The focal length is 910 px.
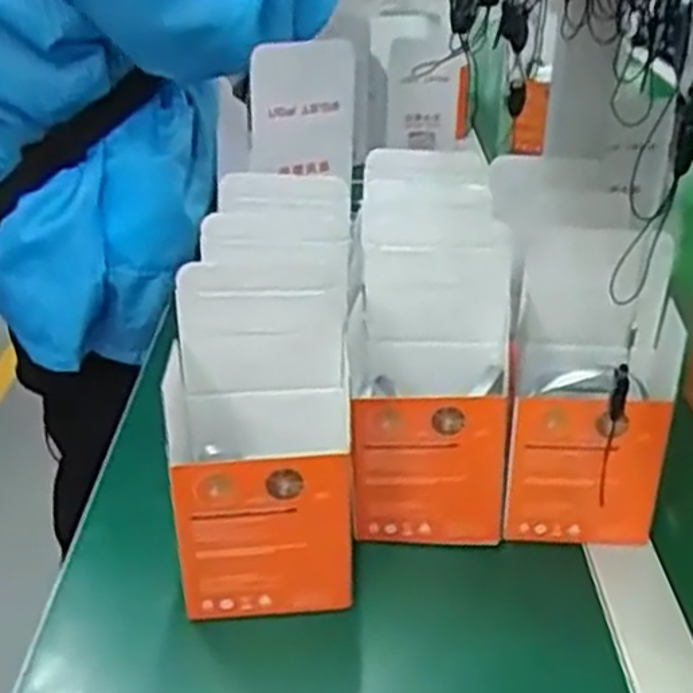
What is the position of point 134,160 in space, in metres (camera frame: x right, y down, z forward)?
(-0.175, -0.155, 0.777)

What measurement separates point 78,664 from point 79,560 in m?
0.067

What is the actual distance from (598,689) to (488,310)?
22.2 cm

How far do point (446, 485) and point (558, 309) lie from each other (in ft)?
0.396

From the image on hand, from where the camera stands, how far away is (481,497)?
1.705ft

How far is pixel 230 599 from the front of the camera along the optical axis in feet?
1.564

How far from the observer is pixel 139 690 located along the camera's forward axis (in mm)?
471

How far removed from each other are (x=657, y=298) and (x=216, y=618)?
0.301 m

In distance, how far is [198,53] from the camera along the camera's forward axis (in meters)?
0.663

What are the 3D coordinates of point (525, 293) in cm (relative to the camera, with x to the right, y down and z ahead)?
(10.4, -3.1, 52.1)

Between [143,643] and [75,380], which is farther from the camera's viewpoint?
[75,380]

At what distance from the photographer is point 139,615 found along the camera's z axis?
49.1 centimetres

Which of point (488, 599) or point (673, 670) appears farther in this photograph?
point (488, 599)

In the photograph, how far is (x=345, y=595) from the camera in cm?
48.3

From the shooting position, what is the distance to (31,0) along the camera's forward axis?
0.661m

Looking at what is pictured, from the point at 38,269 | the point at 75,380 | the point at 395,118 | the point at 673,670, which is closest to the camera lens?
the point at 673,670

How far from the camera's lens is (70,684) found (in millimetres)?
458

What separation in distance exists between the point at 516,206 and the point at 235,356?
18.3 cm

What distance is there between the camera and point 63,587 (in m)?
0.504

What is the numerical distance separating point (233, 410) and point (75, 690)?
159 millimetres

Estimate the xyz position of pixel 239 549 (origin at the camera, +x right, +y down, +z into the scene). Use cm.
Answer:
(-5.4, 10.3, 46.2)

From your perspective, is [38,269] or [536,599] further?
[38,269]

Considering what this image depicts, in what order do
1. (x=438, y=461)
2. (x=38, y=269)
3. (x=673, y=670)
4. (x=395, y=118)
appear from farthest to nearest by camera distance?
(x=395, y=118), (x=38, y=269), (x=438, y=461), (x=673, y=670)
